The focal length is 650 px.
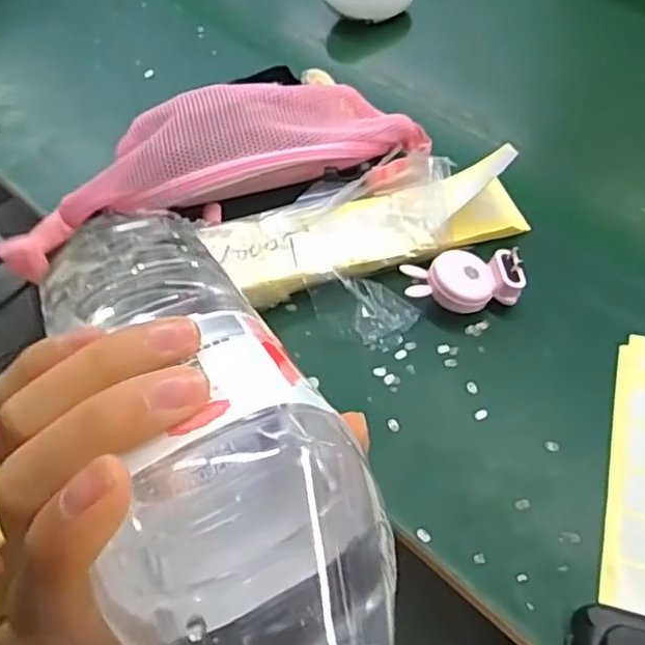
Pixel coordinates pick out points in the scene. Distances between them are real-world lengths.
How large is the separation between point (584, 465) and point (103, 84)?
2.091 feet

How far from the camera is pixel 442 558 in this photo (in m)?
0.409

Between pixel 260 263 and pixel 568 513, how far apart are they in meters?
0.296

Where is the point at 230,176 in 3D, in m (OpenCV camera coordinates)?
(-0.076, -0.122, 0.558)

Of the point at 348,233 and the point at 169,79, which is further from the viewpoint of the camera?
the point at 169,79

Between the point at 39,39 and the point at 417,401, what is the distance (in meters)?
0.654

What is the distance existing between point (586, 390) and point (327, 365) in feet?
0.645

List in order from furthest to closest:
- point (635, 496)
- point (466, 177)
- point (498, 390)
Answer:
point (466, 177) → point (498, 390) → point (635, 496)

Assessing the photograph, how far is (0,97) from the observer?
0.741 metres

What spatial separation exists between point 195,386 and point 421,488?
33.0cm

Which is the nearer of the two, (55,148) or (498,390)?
(498,390)

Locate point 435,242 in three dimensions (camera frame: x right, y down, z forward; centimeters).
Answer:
(9.1, -6.5, 52.3)

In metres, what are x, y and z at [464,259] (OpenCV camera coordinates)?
(0.112, -0.050, 0.510)

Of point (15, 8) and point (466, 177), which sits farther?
point (15, 8)

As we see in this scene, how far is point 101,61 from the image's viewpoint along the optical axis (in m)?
0.769

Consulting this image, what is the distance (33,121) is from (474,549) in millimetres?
618

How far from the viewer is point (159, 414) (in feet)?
0.449

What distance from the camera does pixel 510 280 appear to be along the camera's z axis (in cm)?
49.8

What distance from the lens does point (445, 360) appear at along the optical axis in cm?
49.7

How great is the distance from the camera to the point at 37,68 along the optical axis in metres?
0.775

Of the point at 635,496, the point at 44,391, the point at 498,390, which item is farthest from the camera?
the point at 498,390

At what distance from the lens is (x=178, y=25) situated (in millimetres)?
789

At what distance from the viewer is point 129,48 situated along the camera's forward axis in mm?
774
